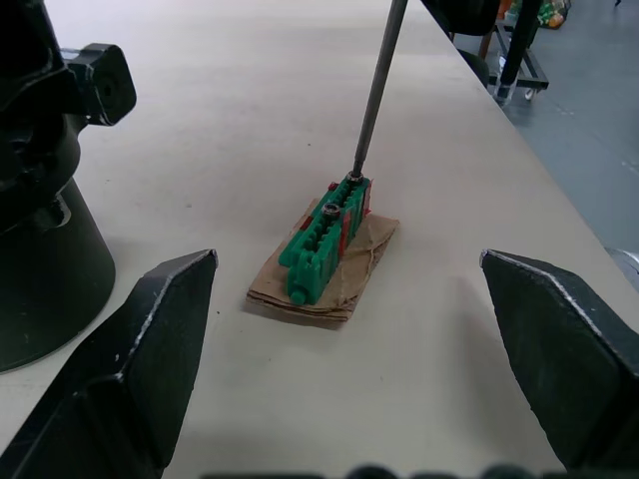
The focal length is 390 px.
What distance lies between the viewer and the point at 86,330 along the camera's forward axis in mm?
100

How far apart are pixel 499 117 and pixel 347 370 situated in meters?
0.159

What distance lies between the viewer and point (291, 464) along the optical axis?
0.079 meters

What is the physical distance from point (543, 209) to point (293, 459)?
4.68 inches

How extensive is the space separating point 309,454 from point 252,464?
0.012 metres

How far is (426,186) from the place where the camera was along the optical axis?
5.86 inches

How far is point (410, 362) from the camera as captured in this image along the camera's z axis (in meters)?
0.096

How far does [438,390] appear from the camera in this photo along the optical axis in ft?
0.297

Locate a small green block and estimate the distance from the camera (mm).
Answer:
(325, 237), 103 mm

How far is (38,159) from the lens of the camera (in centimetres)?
6.9

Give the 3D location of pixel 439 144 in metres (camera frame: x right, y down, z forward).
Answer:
(0.053, -0.041, 0.172)

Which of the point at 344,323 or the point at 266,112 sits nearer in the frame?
the point at 344,323

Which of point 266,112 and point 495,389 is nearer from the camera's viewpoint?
point 495,389

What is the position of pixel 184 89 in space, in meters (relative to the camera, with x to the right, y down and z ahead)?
(-0.071, -0.078, 0.206)

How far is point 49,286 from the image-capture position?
86 mm

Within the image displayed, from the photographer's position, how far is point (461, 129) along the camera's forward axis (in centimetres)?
18.3

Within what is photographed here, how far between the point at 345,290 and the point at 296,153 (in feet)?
0.258

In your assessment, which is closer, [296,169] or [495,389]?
[495,389]
